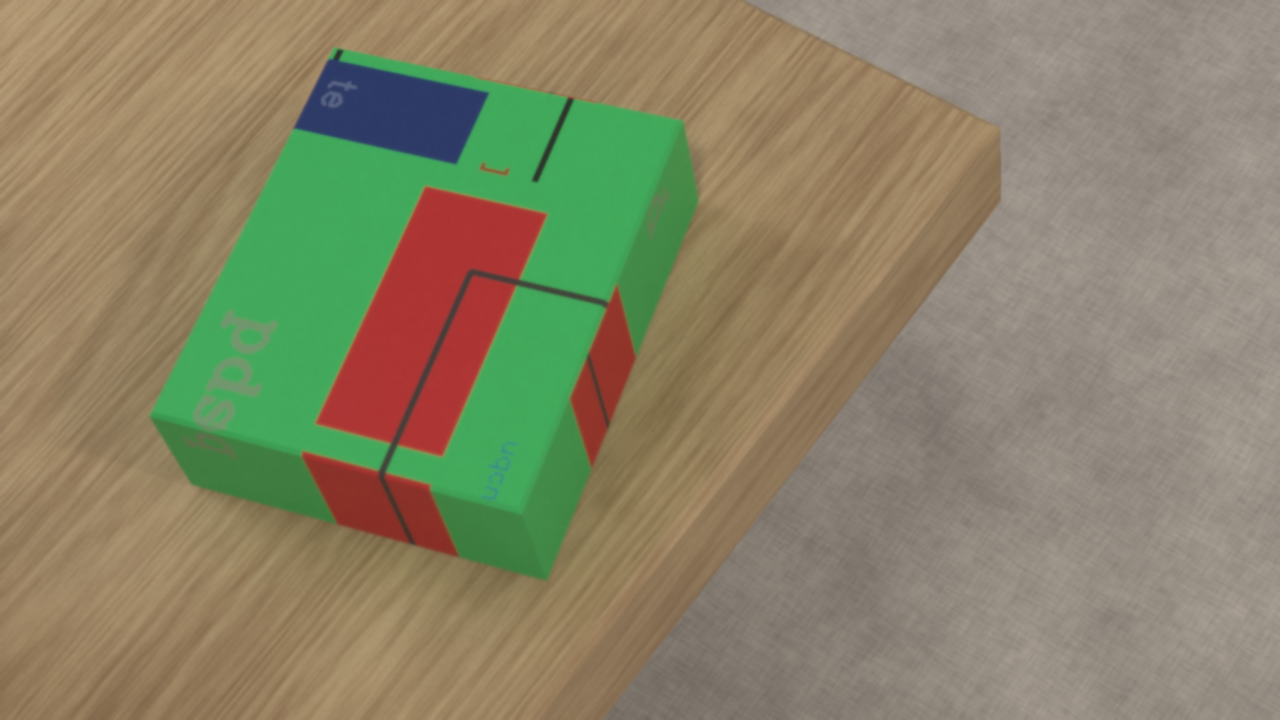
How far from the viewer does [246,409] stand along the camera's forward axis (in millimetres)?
430

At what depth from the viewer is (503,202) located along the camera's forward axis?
0.45m

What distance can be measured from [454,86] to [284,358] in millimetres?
65

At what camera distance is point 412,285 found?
439 millimetres

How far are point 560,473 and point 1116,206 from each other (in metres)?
1.17

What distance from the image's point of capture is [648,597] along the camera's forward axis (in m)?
0.44

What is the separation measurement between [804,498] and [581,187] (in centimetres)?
104.1

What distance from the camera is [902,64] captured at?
5.352ft

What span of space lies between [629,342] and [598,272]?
21mm

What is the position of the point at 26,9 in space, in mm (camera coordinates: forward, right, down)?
(523, -133, -76)

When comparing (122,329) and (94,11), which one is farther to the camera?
(94,11)

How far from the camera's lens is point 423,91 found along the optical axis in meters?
0.46

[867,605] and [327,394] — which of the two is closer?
[327,394]

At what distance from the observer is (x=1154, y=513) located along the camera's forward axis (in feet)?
4.72

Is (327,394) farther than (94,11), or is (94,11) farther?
(94,11)

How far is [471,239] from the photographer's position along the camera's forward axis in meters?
0.44

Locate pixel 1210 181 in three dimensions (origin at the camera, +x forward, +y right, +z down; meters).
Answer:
(1.552, 0.368, -0.115)

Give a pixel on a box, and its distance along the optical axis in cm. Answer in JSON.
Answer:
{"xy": [433, 309], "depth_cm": 43.6}
